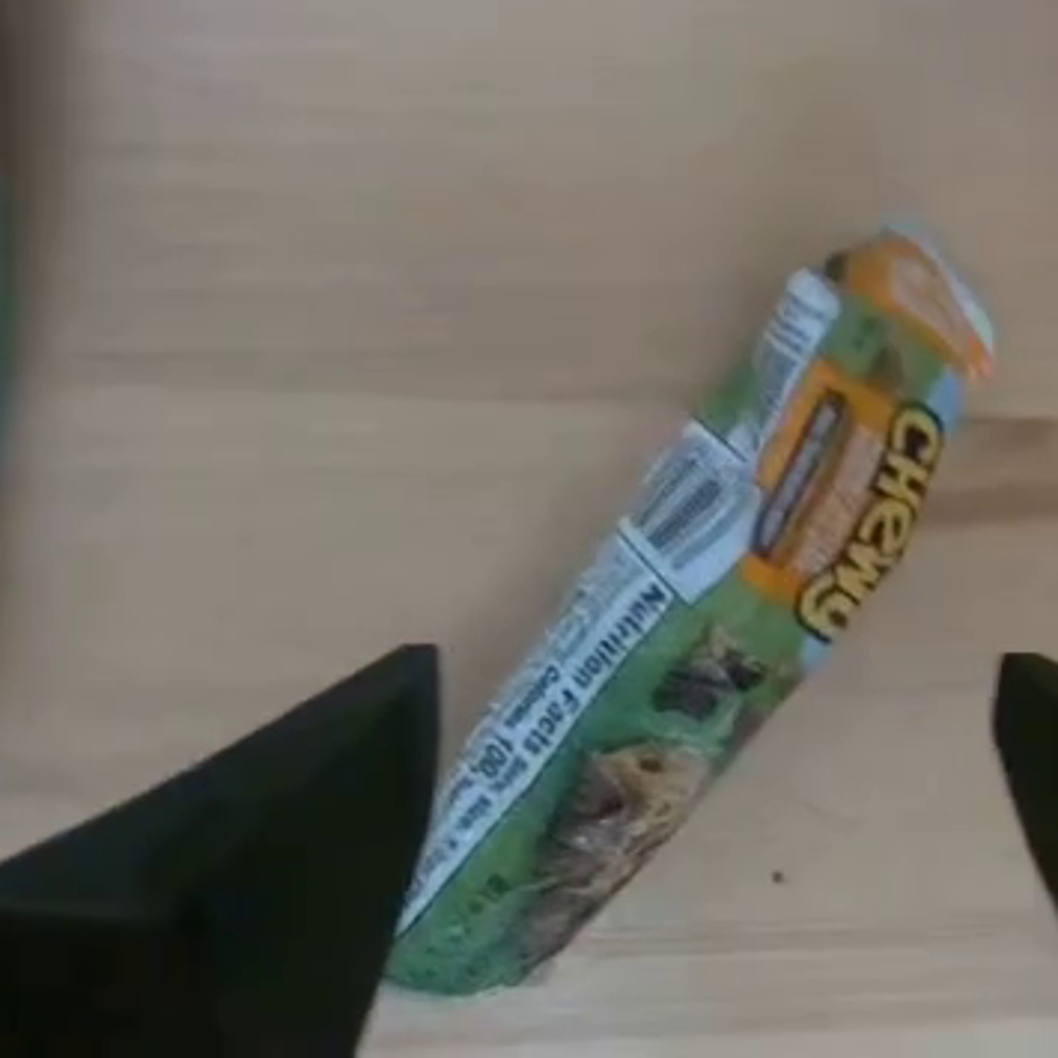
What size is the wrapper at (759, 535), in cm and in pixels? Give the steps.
Real size: about 13.4 cm
Edge pixels: (426, 992), (952, 272)
Apparent size = sqrt((952 - 426)^2 + (992 - 272)^2) = 892 px
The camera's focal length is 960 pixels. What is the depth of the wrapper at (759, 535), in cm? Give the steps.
Depth = focal length * real size / apparent size = 960 * 13.4 / 892 = 14.4 cm
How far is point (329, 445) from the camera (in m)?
0.149
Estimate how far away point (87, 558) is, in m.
0.152
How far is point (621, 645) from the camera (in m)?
0.138
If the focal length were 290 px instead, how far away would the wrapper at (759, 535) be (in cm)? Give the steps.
Depth = focal length * real size / apparent size = 290 * 13.4 / 892 = 4.4 cm
